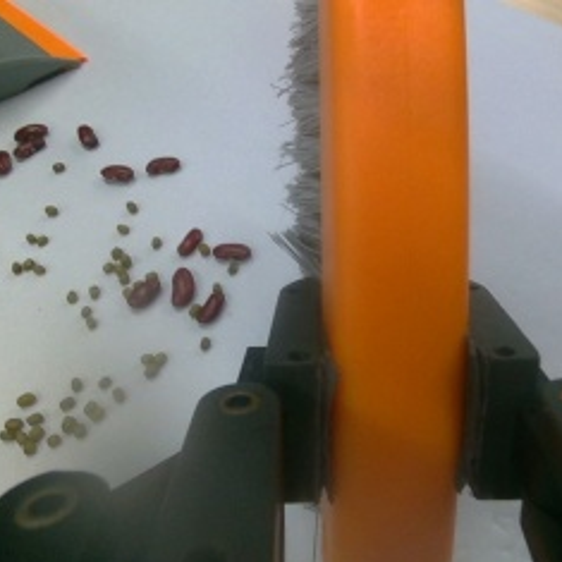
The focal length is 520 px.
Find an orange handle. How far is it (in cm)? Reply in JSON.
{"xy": [393, 41], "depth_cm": 7.6}
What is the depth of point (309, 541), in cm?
16.1
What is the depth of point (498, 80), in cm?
27.5
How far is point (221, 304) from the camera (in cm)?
20.7
